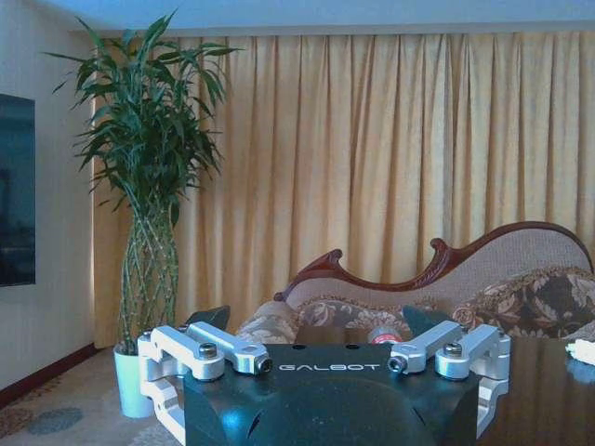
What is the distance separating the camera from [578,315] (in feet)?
5.431

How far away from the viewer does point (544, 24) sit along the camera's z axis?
235.5cm

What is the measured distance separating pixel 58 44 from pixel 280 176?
1.664m

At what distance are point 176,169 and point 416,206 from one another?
1580 mm

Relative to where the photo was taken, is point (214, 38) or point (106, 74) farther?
point (214, 38)

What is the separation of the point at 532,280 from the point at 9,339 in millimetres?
2802

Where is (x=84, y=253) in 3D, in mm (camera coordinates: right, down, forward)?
(-1565, 184, 2650)

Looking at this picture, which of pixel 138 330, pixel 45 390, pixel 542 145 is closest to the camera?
pixel 138 330

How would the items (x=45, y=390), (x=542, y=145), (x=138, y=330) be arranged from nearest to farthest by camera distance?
(x=138, y=330) → (x=45, y=390) → (x=542, y=145)

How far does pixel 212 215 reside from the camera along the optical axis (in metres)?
2.659

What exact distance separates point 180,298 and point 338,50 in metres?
2.101

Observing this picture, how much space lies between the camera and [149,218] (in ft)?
6.486

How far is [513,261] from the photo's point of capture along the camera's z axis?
6.305 feet

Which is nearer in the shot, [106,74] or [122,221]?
[106,74]

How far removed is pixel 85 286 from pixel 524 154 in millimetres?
3271

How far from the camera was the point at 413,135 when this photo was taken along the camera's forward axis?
252.9 cm

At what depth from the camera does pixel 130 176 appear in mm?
1924

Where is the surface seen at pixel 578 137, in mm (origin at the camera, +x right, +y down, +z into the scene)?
(1894, -611, 2459)

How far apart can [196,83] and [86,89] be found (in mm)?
879

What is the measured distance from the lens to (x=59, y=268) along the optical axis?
242.3 centimetres

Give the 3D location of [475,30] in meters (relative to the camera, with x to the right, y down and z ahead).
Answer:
(1.191, -1.336, 2.449)

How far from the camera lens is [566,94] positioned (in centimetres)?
246.3

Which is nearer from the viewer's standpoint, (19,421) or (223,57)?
(19,421)
